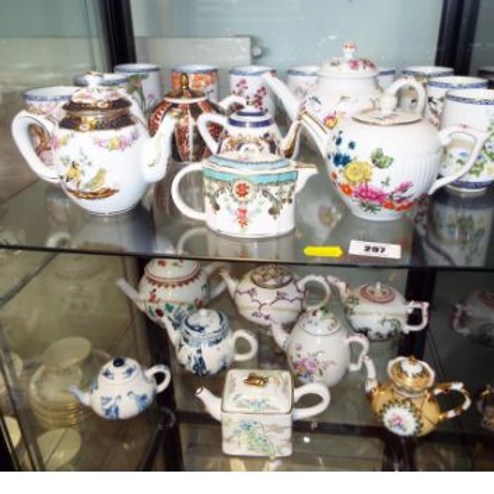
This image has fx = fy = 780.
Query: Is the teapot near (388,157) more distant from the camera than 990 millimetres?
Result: No.
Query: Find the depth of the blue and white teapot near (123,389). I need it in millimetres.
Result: 672 millimetres.
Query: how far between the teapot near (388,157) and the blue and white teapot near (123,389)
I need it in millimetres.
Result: 309 millimetres.
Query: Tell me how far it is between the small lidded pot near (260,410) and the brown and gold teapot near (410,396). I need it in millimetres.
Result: 123 millimetres.
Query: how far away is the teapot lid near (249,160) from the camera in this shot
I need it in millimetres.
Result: 543 millimetres.
